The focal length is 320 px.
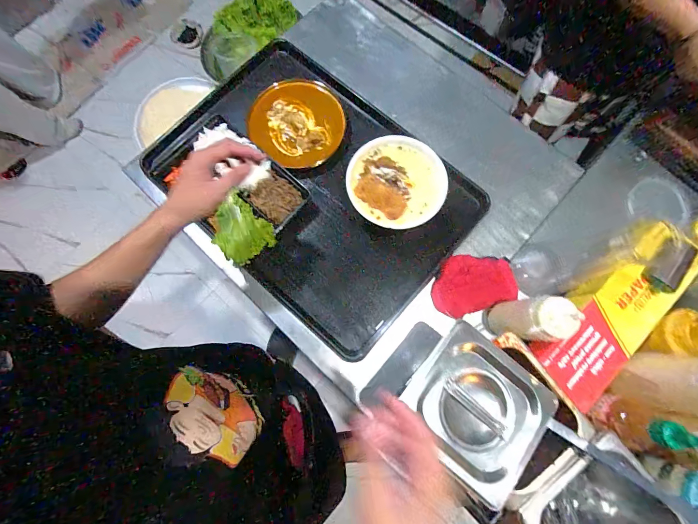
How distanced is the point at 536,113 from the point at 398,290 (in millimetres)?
649

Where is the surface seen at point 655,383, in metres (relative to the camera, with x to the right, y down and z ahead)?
(0.426, 0.169, 0.451)

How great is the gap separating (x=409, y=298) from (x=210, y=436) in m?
0.38

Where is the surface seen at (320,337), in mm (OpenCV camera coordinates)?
(-52, 139, 596)

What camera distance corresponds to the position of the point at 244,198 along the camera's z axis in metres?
0.63

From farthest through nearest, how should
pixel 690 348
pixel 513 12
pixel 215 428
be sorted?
pixel 513 12, pixel 690 348, pixel 215 428

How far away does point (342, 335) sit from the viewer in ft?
1.95

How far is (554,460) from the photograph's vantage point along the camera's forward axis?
426 mm

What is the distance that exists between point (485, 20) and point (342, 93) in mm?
1286

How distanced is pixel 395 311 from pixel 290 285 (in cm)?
19.9

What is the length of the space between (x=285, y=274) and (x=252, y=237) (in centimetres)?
9.1

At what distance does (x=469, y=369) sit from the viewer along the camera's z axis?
43.9cm

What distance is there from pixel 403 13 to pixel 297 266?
1.88 meters

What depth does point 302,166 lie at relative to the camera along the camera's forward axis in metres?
0.66

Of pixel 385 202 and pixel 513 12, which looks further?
pixel 513 12

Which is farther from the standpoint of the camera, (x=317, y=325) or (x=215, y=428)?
(x=317, y=325)

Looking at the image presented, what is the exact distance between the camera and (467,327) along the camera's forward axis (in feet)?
1.47

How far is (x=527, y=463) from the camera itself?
41.8cm

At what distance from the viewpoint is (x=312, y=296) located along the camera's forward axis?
1.990 feet

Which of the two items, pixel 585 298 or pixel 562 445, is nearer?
pixel 562 445

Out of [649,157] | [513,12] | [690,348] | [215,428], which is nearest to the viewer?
[215,428]

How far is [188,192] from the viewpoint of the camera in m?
0.42

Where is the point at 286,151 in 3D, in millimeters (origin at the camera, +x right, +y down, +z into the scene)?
(-127, -226, 663)
